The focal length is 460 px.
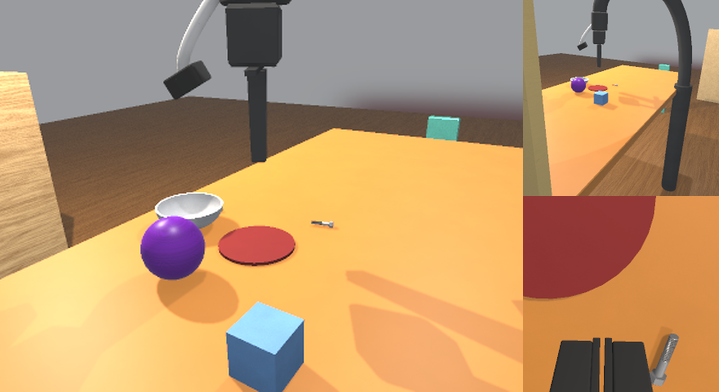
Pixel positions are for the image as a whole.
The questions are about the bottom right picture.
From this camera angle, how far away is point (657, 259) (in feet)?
0.675

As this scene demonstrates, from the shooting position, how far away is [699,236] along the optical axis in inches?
7.90

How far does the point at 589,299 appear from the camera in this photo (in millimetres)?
215

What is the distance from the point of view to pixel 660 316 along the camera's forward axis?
0.222m

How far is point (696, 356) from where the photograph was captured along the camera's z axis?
23.6 cm

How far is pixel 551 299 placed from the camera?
0.214m
